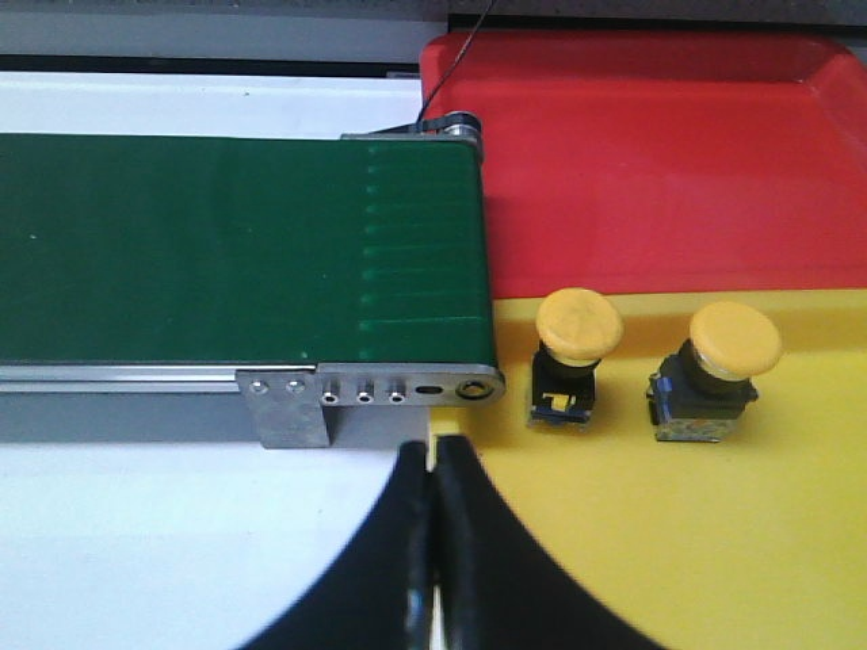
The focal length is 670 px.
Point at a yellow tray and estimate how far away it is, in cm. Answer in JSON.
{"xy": [726, 545], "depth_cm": 30.5}
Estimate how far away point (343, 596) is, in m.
0.07
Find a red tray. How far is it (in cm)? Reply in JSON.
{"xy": [657, 161], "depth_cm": 47.0}
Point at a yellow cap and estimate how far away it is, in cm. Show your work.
Pixel: (579, 325)
Endpoints: (554, 292), (602, 356)
Apparent size = √((602 - 554)² + (356 - 292)²) = 80 px
Real size ≈ 3.6 cm
Depth = focal length × real size / apparent size = 670 × 3.6 / 80 = 30.1 cm
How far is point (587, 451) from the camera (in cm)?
33.3
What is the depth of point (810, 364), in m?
0.37
